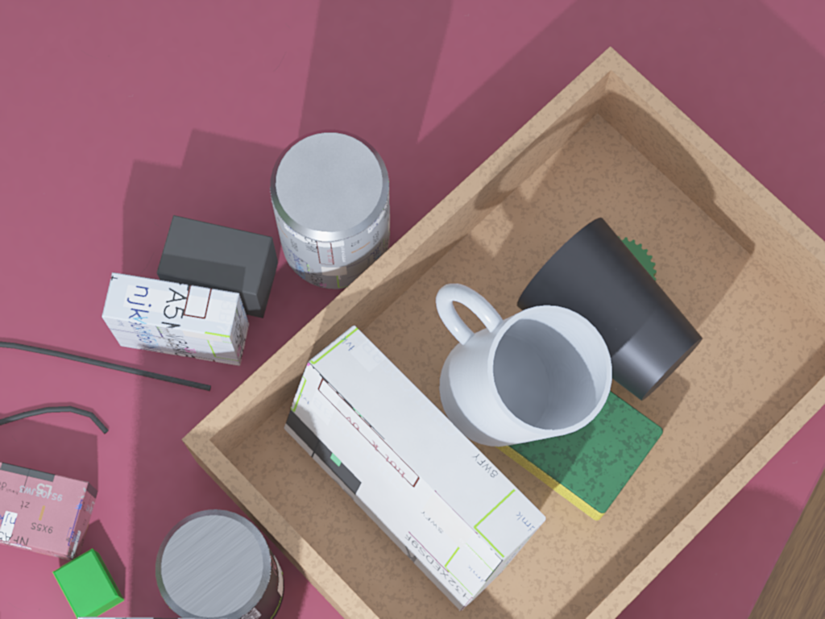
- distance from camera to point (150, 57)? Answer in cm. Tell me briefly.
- Looks like 112.4 centimetres.
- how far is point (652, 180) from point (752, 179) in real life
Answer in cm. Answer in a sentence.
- It's about 9.3 centimetres.
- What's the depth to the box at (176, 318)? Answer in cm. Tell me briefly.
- Looks like 99.5 centimetres.
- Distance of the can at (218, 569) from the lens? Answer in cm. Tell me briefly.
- Depth: 90.2 centimetres.
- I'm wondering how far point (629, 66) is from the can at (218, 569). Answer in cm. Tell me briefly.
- roughly 42.3 centimetres
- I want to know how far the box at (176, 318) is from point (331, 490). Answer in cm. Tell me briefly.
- Estimated: 15.3 centimetres.
